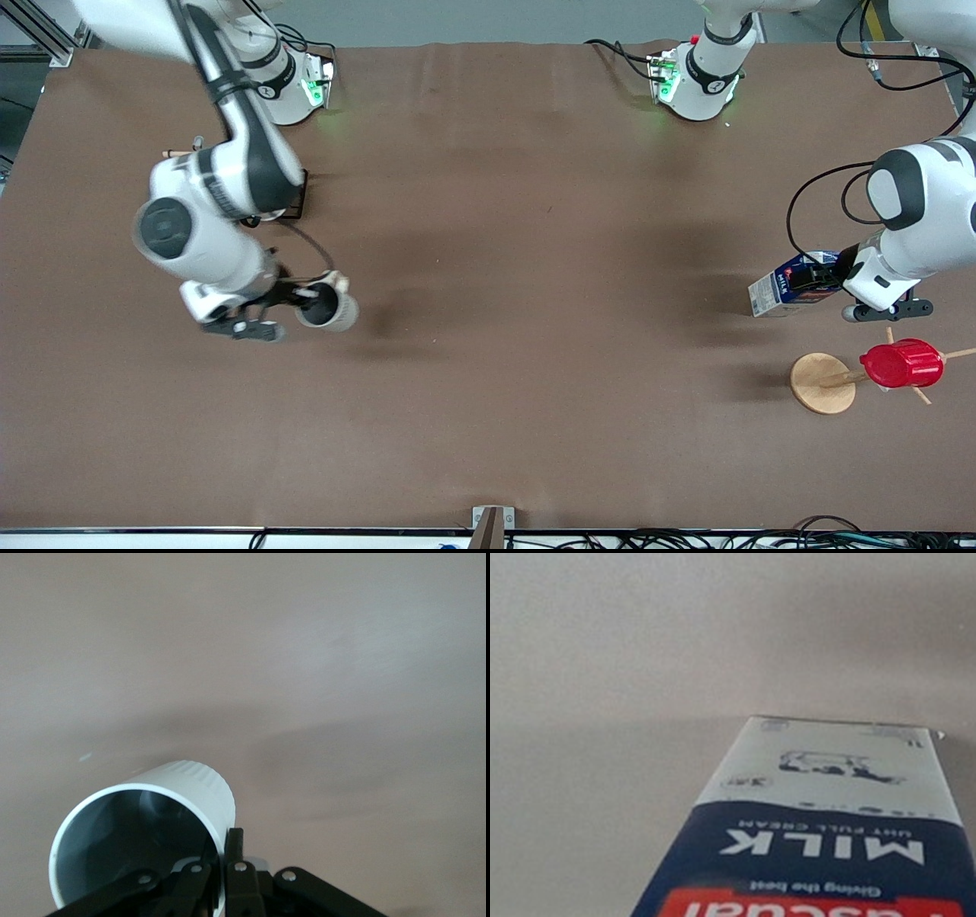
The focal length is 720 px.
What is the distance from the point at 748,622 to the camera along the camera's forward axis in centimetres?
28.8

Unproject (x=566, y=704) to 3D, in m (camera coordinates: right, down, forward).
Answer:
(-0.067, -0.013, 0.309)

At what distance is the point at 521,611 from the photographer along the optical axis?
0.302 meters

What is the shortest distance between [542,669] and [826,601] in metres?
0.119

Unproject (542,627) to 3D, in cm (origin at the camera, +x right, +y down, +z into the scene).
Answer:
(-7.5, -4.3, 30.2)

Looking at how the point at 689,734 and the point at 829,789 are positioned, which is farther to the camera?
the point at 689,734

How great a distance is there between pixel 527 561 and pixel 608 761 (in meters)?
0.086

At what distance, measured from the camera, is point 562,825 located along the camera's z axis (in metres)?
0.323

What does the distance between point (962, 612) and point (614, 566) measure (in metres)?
0.138

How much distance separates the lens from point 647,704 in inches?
11.94

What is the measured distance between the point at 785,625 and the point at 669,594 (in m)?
0.047

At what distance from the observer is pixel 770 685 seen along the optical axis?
29.3cm

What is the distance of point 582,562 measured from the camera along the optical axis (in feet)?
0.961

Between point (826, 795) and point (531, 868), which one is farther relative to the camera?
point (531, 868)

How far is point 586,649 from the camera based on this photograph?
301 millimetres

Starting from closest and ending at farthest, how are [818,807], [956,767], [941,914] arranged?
[941,914], [818,807], [956,767]

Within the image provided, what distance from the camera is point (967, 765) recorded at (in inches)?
11.30

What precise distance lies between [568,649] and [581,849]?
8.8 cm

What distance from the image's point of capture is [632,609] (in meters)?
0.294

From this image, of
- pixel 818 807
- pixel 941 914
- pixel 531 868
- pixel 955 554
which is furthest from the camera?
pixel 531 868

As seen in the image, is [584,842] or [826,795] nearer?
[826,795]

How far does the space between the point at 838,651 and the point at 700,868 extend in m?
0.153

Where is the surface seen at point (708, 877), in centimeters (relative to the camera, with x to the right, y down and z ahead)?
(-0.5, 2.9, 14.9)
